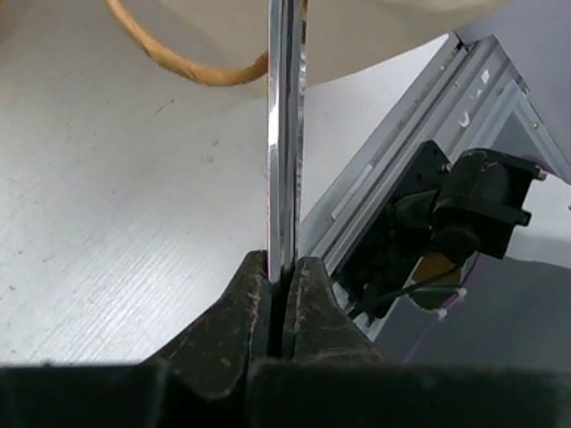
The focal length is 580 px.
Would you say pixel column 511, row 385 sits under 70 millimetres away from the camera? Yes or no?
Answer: yes
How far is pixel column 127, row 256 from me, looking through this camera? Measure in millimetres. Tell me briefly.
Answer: Somewhere near 438 millimetres.
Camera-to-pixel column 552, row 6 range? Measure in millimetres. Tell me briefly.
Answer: Estimated at 632 millimetres.
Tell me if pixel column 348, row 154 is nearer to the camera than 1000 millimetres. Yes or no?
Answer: yes
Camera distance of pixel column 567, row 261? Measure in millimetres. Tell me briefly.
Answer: Estimated at 458 millimetres.
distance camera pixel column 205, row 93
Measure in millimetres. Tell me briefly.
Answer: Estimated at 488 millimetres.
